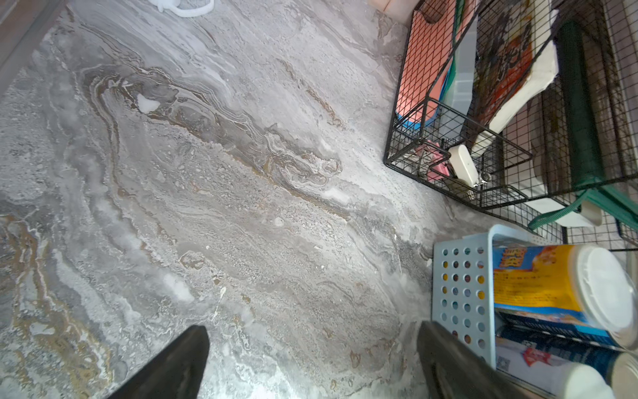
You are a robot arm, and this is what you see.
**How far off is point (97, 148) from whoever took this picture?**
21.2 centimeters from the camera.

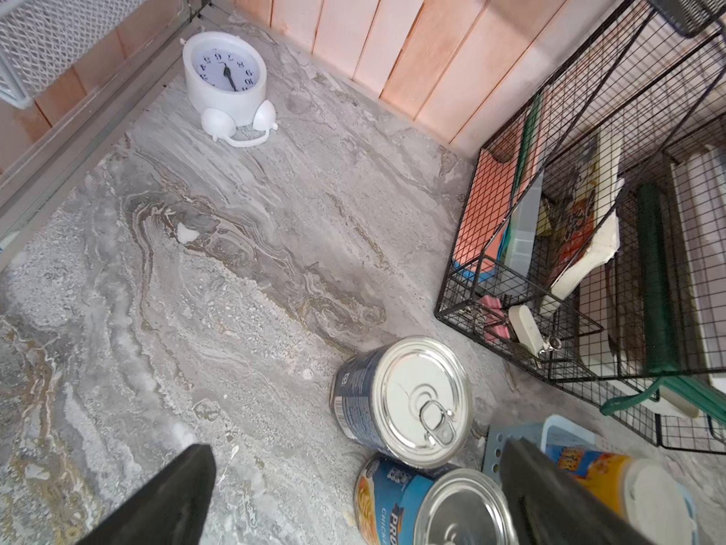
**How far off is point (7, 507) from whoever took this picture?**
20.3 centimeters from the camera.

